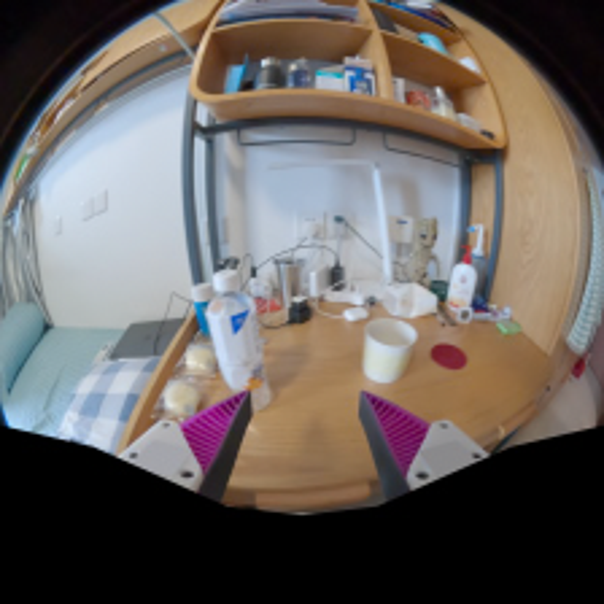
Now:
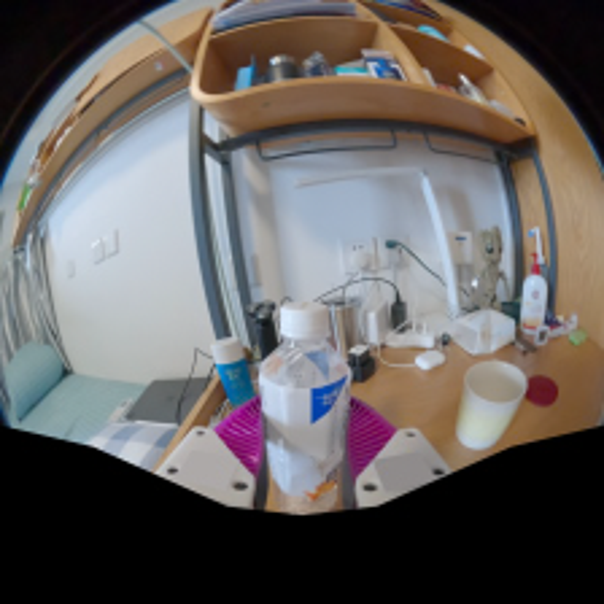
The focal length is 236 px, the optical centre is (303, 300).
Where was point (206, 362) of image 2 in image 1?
[181, 304]
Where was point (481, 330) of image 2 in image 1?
[402, 298]
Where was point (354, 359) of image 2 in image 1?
[295, 306]
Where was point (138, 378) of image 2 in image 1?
[117, 324]
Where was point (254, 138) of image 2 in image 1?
[236, 127]
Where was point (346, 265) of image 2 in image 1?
[299, 232]
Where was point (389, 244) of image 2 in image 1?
[337, 218]
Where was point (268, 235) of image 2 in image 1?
[238, 203]
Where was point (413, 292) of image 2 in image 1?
[354, 260]
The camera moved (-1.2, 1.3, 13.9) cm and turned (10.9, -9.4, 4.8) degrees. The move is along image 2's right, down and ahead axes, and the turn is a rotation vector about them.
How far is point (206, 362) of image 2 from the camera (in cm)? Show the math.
Match in image 1: (181, 304)
Lens distortion: too large to triangulate
Depth ~ 64.0 cm
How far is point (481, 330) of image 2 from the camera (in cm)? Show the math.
Match in image 1: (402, 298)
Lens distortion: too large to triangulate
Depth ~ 34.7 cm
